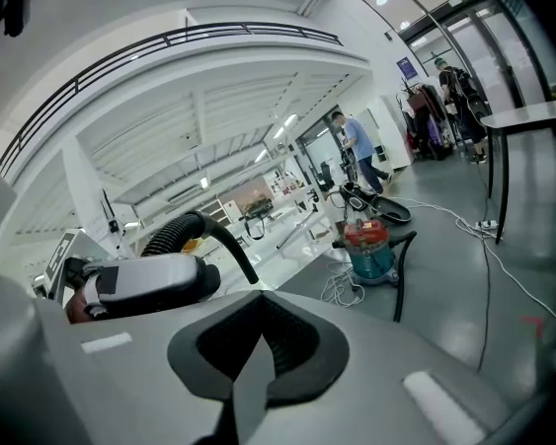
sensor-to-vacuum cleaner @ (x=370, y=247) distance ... 2.9 feet
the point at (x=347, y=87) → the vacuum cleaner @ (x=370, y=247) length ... 15.7 feet
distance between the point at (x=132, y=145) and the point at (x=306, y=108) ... 16.0 feet
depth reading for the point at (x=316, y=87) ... 9.9 feet
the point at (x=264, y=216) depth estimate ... 4.7 feet
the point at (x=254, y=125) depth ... 4.7 feet
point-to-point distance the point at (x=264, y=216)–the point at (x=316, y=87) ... 12.9 feet
